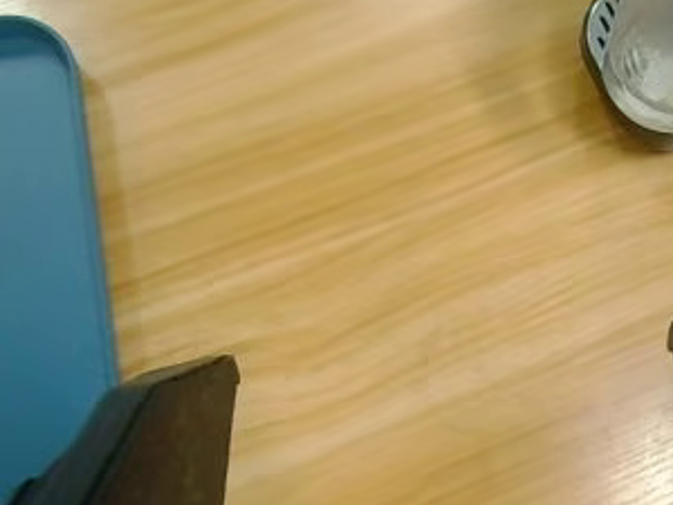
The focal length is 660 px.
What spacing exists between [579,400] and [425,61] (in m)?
0.188

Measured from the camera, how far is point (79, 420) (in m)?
0.304

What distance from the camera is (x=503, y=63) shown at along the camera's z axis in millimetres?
361

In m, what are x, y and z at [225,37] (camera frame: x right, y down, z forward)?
(-0.052, -0.103, 0.378)

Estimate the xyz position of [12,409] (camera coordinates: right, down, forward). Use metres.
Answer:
(-0.141, 0.069, 0.308)

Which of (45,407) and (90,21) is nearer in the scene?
(45,407)

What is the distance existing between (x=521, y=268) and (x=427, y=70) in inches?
4.46

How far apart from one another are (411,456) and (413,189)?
13.0 centimetres

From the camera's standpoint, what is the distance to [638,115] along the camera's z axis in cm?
31.5

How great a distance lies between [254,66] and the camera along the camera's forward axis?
0.370 m

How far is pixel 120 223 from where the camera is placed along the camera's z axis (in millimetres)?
342

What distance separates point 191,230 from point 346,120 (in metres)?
0.093

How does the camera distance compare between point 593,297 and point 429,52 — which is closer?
point 593,297

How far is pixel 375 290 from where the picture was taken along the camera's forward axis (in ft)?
1.047

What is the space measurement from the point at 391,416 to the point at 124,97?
203mm

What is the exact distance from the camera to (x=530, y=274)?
31.6 cm

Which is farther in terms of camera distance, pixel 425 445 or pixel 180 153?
pixel 180 153

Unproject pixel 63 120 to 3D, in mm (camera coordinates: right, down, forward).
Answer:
(-126, -58, 361)

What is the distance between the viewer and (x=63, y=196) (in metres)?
0.346

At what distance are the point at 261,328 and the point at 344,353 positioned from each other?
0.130 ft

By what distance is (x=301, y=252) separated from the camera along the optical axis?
0.329 m

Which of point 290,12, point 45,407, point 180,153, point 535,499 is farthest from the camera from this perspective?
point 290,12

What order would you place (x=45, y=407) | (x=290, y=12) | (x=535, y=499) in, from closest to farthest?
(x=535, y=499)
(x=45, y=407)
(x=290, y=12)
